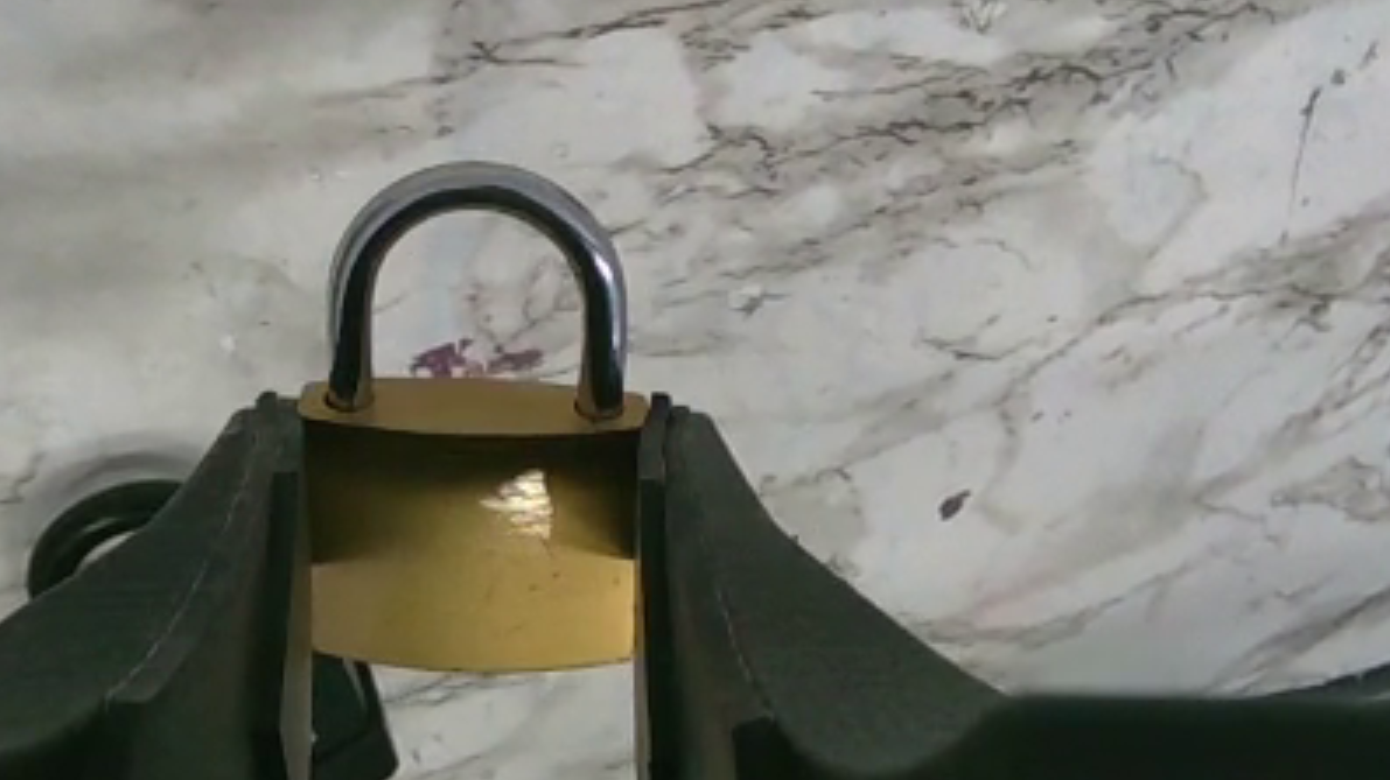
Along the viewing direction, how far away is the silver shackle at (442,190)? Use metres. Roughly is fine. The z-distance from the camera to the silver shackle at (442,190) is 0.14 metres.
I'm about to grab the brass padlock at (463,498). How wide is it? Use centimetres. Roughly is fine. In reality, the brass padlock at (463,498) is 4 centimetres wide.
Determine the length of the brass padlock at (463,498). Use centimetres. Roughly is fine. The estimate for the length of the brass padlock at (463,498) is 6 centimetres.
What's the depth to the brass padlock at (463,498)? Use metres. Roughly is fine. The estimated depth of the brass padlock at (463,498) from the camera is 0.14 metres.
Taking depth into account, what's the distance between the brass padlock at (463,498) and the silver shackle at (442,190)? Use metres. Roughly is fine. The direct distance between the brass padlock at (463,498) and the silver shackle at (442,190) works out to 0.03 metres.
